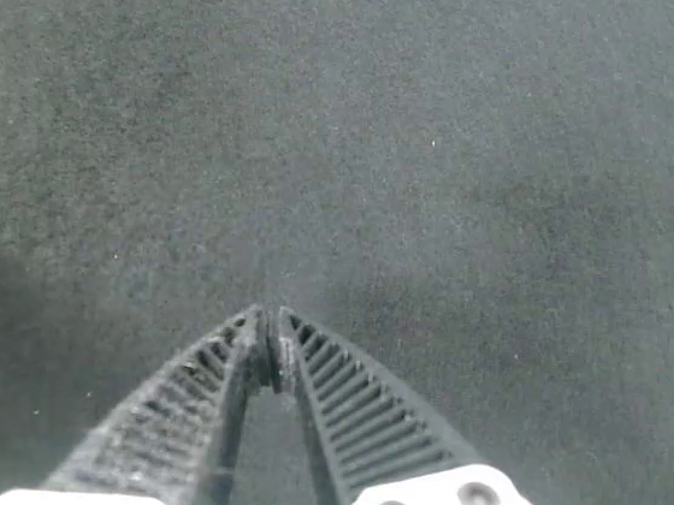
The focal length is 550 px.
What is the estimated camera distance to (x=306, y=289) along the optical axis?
0.18 m

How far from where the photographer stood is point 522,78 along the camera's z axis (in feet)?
0.71

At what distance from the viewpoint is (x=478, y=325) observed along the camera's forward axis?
0.18m

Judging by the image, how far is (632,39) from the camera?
23.1cm

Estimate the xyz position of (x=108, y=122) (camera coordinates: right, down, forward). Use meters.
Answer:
(-0.079, -0.045, 0.187)

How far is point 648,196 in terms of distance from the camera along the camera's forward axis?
208 millimetres

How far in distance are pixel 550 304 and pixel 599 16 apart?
128 mm

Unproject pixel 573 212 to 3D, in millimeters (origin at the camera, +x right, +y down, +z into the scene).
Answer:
(85, -15, 202)

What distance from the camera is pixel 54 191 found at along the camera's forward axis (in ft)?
0.58

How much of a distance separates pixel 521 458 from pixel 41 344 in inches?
5.95

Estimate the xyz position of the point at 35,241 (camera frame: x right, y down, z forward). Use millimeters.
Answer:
(-96, -4, 171)

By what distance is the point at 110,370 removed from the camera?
163 mm

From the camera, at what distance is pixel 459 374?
0.18 metres

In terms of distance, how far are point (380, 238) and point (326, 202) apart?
2.2cm

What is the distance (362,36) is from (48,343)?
156 mm

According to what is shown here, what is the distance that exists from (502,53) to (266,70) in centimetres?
9.3

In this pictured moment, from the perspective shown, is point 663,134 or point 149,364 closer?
point 149,364

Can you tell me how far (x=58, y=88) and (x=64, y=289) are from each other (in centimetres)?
7.3

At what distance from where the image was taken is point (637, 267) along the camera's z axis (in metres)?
0.20

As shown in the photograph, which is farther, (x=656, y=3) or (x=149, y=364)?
(x=656, y=3)

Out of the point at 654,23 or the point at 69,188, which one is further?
the point at 654,23
